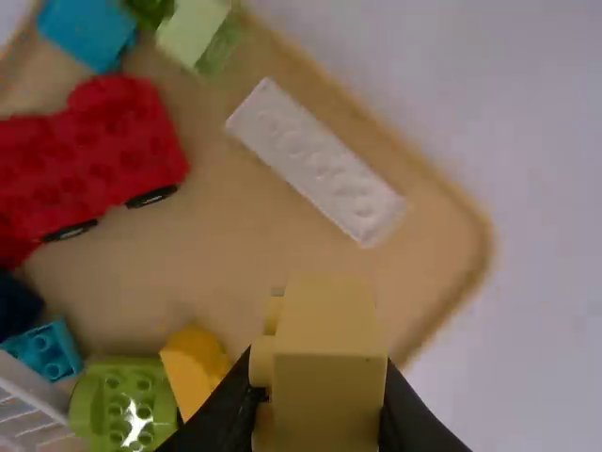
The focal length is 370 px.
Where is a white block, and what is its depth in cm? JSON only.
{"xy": [314, 160], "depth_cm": 19.0}
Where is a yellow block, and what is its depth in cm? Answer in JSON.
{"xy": [324, 362], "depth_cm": 5.9}
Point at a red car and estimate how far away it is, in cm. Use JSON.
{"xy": [93, 150], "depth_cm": 18.1}
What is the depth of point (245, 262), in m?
0.208
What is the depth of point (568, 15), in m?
0.184
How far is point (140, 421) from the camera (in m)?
0.195
